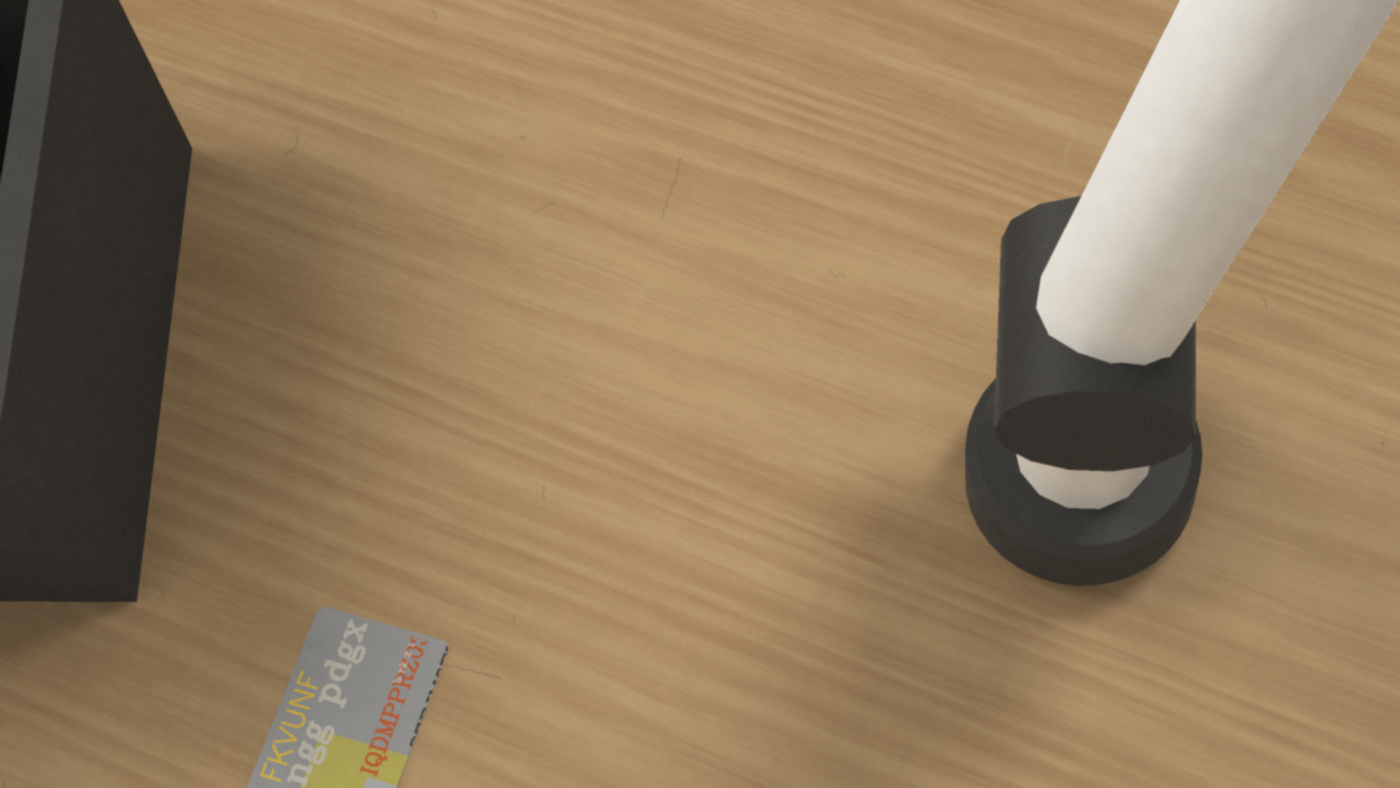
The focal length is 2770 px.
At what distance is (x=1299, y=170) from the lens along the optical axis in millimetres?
1101

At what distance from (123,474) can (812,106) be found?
31.4 centimetres

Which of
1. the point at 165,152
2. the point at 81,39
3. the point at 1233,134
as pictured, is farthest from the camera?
the point at 165,152

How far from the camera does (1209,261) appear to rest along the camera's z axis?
32.70 inches

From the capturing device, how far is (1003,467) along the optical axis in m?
1.020

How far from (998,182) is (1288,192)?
0.115 meters

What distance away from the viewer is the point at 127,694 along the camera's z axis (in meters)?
1.048

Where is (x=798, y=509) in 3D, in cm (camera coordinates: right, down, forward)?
(3.8, 4.4, 105.7)

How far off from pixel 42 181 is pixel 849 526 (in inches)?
12.79

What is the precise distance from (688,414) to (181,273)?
218mm

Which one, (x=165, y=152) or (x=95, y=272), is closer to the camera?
(x=95, y=272)

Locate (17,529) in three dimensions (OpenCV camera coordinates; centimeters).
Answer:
(-24.6, 4.9, 99.8)

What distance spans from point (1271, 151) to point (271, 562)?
0.460 meters

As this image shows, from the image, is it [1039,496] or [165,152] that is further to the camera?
[165,152]

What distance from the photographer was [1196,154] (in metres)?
0.776

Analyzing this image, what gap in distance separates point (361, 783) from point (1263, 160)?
0.433 meters

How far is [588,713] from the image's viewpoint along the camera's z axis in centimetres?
103.0

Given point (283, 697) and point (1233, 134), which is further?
point (283, 697)

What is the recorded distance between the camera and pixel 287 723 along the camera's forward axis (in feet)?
3.402

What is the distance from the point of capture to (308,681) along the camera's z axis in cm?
104.3

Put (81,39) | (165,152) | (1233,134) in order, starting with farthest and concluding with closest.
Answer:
(165,152), (81,39), (1233,134)

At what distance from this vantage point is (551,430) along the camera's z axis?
108.0 cm

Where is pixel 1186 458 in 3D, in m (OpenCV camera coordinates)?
(0.179, 0.024, 1.016)
